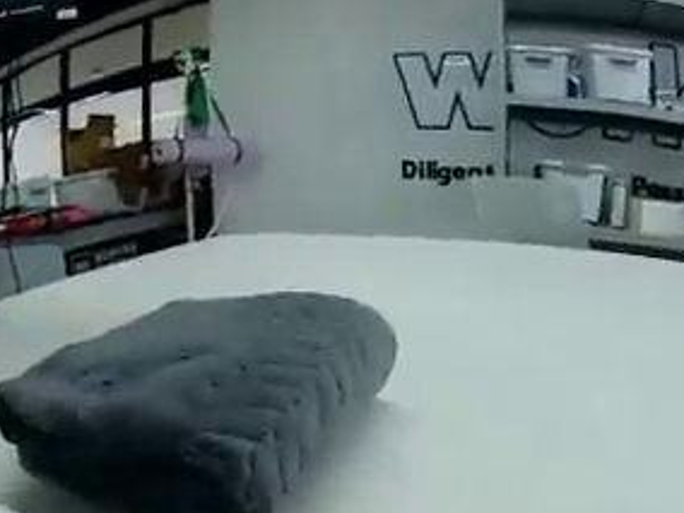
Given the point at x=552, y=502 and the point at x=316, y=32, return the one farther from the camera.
The point at x=316, y=32.
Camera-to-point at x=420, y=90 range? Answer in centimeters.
About 263.1 cm.
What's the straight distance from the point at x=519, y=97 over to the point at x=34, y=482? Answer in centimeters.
About 223.7 cm.
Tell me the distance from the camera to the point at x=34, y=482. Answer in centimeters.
About 23.4 cm.
